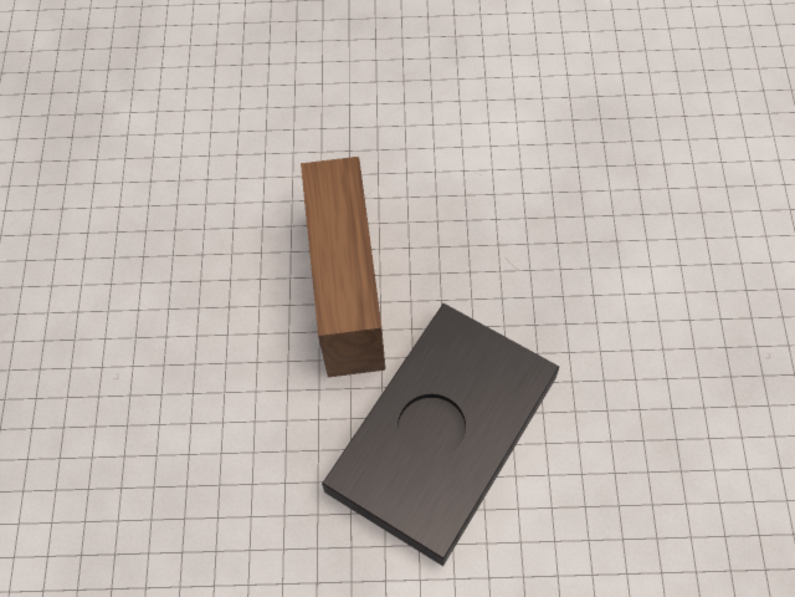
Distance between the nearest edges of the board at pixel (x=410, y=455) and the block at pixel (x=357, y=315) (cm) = 0.7
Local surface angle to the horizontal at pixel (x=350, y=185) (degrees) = 0
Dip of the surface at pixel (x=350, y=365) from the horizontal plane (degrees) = 90
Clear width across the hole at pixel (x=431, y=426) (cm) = 2.5
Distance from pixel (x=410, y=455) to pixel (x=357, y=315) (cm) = 5.5
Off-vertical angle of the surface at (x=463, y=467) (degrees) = 90
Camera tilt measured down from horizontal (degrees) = 64
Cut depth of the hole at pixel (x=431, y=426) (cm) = 0.4
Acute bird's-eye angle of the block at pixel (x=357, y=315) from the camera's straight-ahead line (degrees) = 4
